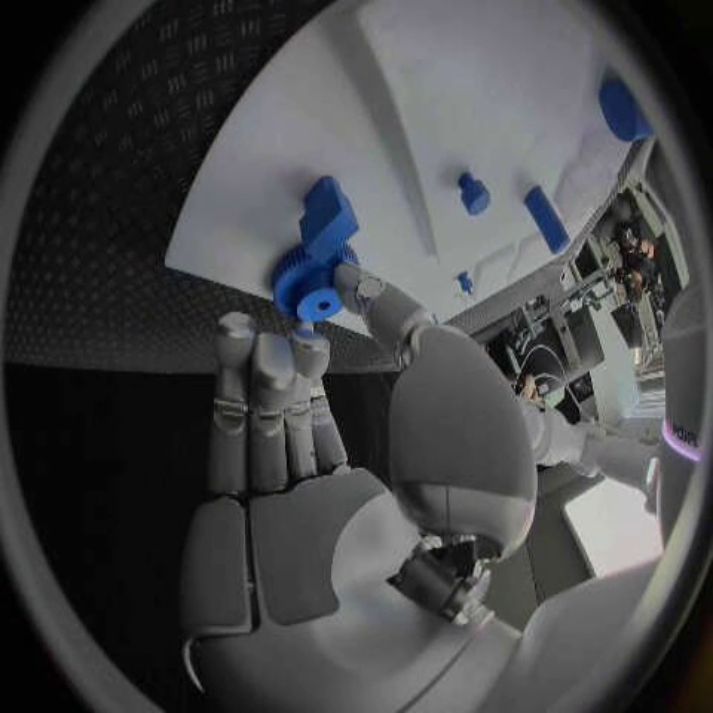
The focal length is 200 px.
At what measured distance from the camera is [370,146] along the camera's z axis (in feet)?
0.223

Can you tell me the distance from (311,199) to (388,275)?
99mm

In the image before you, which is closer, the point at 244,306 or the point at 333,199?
the point at 333,199

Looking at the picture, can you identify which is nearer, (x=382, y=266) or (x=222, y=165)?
(x=222, y=165)

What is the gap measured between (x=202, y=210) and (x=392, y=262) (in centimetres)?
12.9

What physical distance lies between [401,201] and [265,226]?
0.075 m

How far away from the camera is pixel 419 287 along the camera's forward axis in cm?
20.2

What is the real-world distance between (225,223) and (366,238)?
82 mm

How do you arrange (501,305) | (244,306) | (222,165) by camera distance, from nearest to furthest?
(222,165)
(244,306)
(501,305)

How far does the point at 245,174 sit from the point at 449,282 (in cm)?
22.0

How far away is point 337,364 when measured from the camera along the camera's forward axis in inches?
14.71

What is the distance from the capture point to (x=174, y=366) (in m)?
0.161

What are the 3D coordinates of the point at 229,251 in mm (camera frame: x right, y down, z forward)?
(-65, -45, 91)

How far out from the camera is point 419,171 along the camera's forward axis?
0.238ft

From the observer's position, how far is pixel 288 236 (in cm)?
9.9

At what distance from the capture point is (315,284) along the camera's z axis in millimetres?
115

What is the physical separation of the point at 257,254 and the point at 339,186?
5.5cm

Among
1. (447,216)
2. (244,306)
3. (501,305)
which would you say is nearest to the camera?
(447,216)

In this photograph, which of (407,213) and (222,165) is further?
(407,213)

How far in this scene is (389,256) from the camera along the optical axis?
14.0 centimetres

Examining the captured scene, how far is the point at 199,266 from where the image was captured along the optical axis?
89mm

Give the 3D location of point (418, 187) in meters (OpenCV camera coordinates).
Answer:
(0.037, -0.075, 0.093)

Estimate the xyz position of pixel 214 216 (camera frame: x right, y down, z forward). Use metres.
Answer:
(-0.062, -0.051, 0.070)
